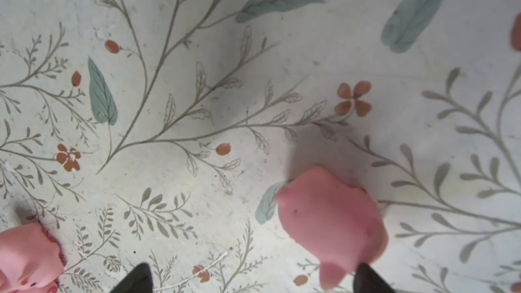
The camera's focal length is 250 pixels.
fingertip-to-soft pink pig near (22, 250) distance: 167 millimeters
